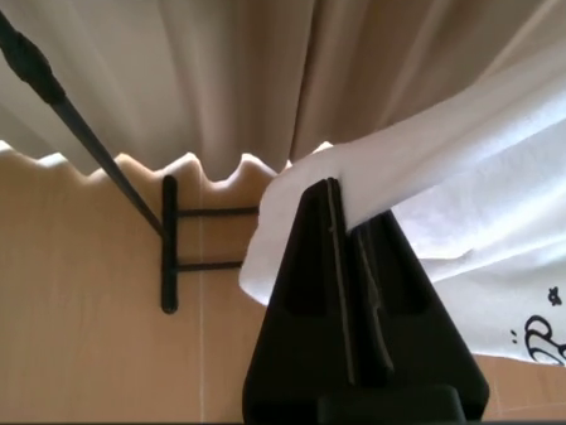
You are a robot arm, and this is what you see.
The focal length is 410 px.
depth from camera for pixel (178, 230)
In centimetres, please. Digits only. 124.9
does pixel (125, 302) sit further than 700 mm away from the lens yes
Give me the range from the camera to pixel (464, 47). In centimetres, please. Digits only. 78.5
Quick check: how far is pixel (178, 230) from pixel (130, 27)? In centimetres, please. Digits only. 65.3
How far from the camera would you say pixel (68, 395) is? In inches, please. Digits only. 43.6
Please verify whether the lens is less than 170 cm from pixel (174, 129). yes
